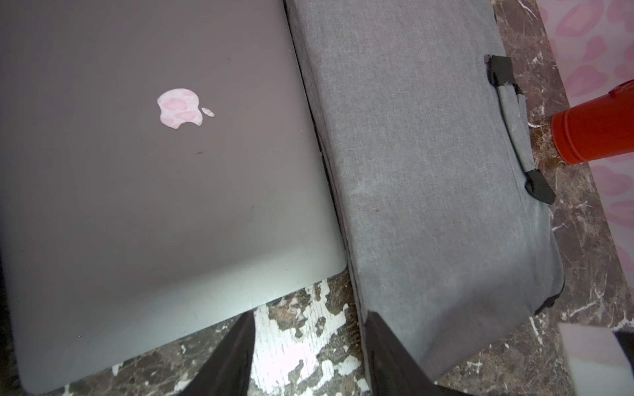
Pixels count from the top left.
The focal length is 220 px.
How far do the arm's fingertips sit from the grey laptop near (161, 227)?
12.3 centimeters
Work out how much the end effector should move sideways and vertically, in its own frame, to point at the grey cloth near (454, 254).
12.8 centimeters to the right; 4.4 centimeters down
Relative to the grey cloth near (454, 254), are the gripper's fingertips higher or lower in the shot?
lower
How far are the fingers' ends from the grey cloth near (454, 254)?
16.4 centimeters
